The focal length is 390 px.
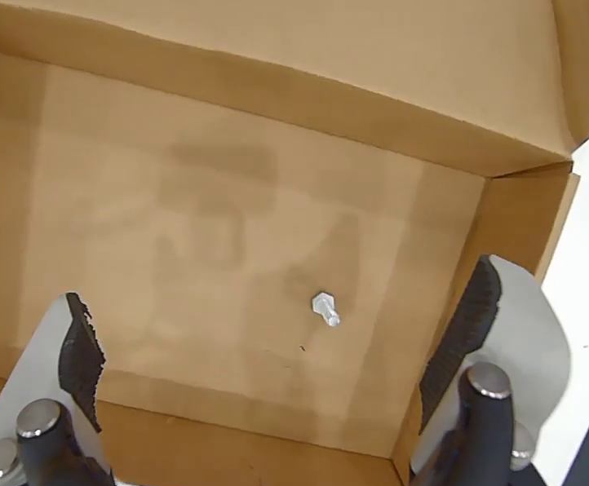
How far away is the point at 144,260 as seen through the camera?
0.792ft

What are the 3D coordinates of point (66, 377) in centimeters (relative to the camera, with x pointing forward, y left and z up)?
(8.8, 5.4, -3.2)

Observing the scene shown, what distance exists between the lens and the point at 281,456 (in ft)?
0.794

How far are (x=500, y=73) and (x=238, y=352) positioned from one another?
0.215m

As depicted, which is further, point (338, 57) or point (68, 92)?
point (68, 92)

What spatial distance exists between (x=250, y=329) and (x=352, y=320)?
67 mm

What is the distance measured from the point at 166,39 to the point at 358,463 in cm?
26.9

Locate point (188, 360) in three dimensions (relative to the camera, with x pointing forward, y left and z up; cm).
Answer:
(25.1, 7.3, -7.8)

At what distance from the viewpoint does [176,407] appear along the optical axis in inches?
9.99

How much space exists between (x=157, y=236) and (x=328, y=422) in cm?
16.8

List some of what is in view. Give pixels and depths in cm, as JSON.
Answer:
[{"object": "small silver bolt", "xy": [325, 308], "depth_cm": 24.2}]

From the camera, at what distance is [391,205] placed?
0.799ft

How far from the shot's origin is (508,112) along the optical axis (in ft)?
0.596

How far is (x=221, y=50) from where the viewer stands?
0.545 feet

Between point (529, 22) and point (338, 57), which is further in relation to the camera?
point (529, 22)

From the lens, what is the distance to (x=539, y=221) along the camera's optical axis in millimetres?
192

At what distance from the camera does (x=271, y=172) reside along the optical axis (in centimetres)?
23.8
